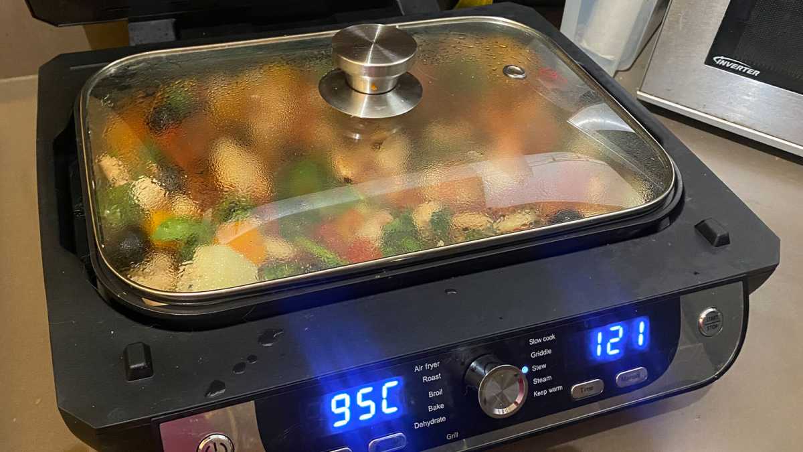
**the rotary control dial how wide
No need to be exact.**
Approximately 4 centimetres.

**What's your best estimate of how long the blue digital display at <364, 404> is? No need to be exact.**
Around 4 centimetres long.

**Wider than 3 centimetres? I mean the stainless steel lid knob at <372, 72>. (yes/no)**
Yes

**For this image, determine the depth of the rotary control dial. No need to be exact.**
Around 50 centimetres.

